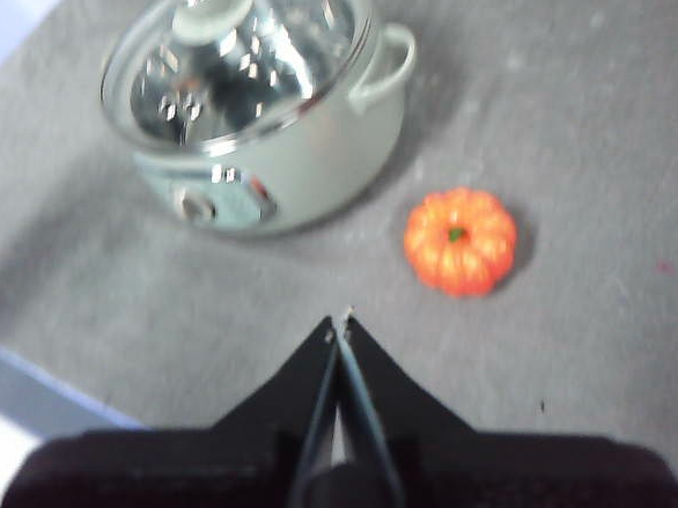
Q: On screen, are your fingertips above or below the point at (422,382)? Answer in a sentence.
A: The fingertips appear above the point at (422,382) in the camera image.
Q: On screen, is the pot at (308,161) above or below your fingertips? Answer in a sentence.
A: The pot at (308,161) appears above the fingertips in the picture.
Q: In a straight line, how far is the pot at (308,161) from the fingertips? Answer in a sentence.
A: The pot is located 272mm from the end effector's fingertips.
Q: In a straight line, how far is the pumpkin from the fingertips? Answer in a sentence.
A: The pumpkin is located 255mm from the end effector's fingertips.
